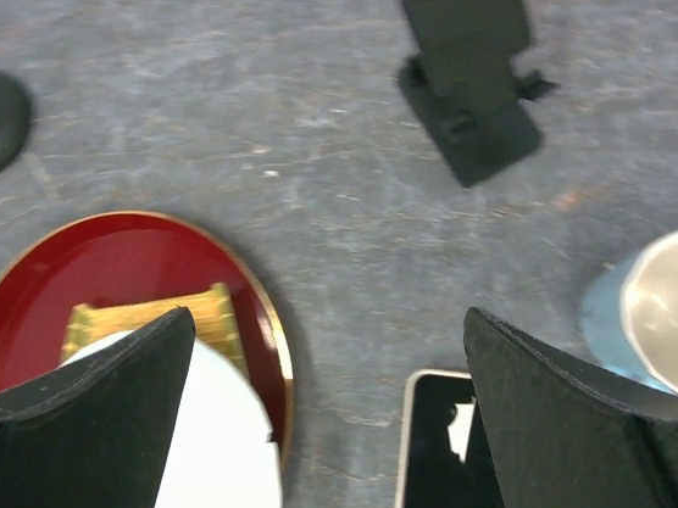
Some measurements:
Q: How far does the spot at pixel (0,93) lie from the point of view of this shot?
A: Looks like 45.6 centimeters.
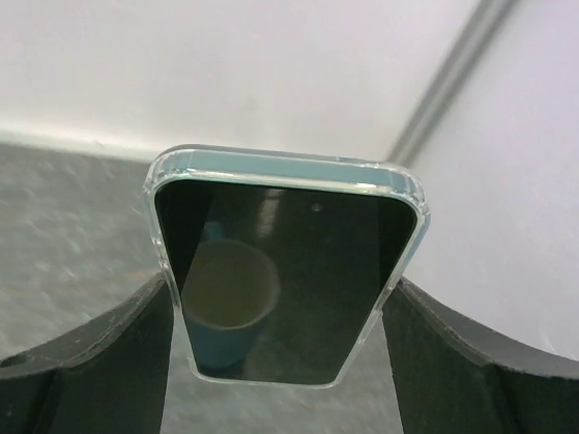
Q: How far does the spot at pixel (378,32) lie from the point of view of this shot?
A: Looks like 43.3 centimeters.
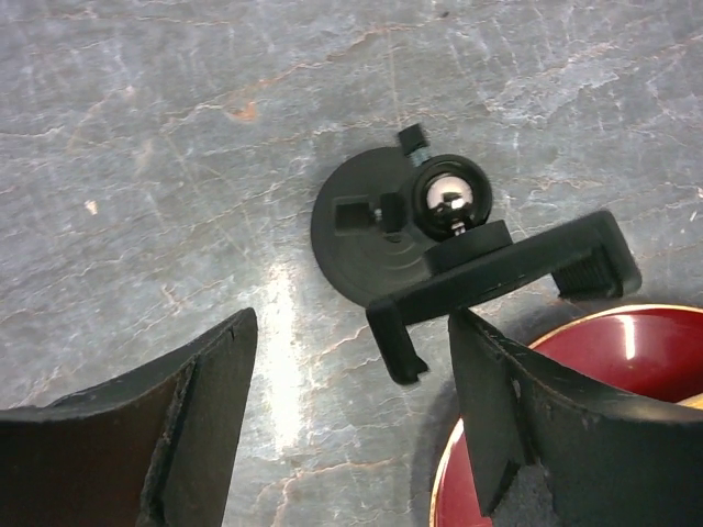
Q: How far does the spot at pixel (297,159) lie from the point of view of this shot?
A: Looks like 29.9 centimeters.
